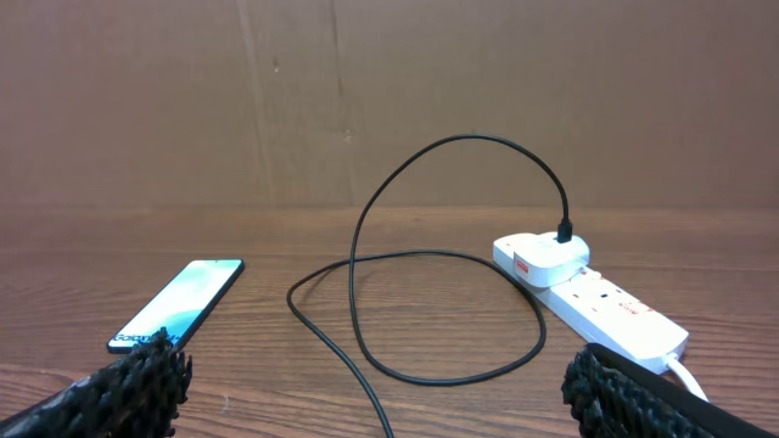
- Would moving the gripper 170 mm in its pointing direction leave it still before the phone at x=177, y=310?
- Yes.
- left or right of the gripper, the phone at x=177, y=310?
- Left.
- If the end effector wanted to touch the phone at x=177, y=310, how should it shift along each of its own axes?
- Left 224 mm, then down 192 mm, then forward 264 mm.
